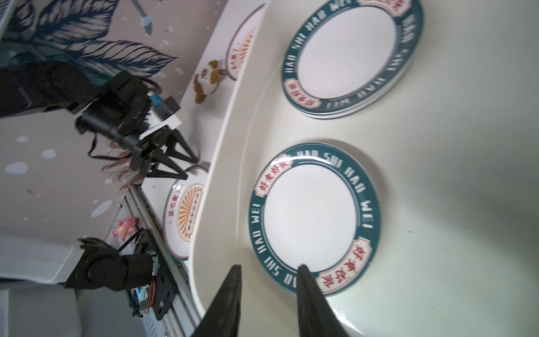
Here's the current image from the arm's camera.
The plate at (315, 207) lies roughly 17.3 cm from the fingertips.
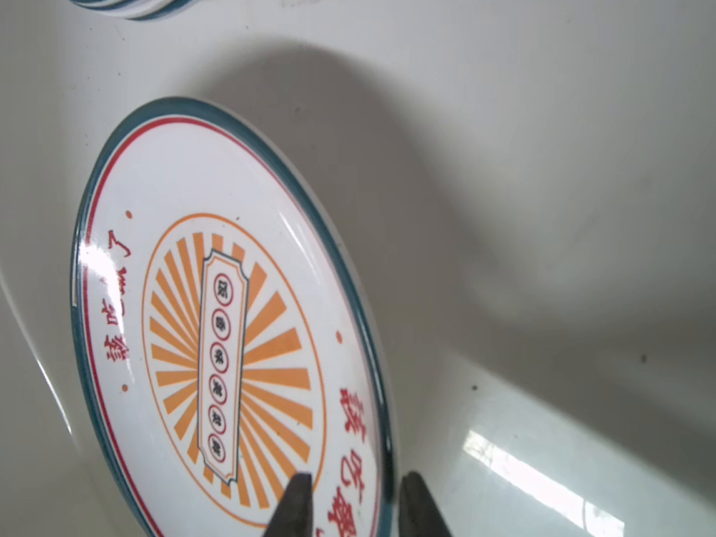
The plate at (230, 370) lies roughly 7.8 cm from the fingertips.
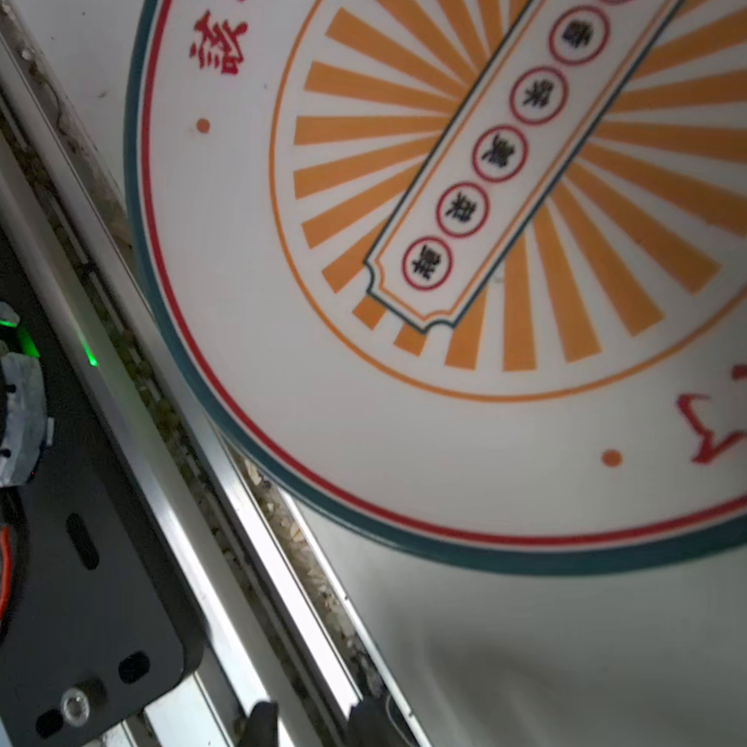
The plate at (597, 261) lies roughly 10.3 cm from the fingertips.
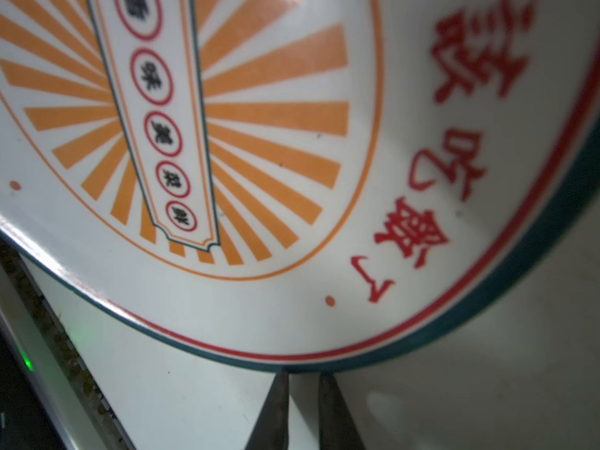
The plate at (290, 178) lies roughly 6.8 cm from the fingertips.
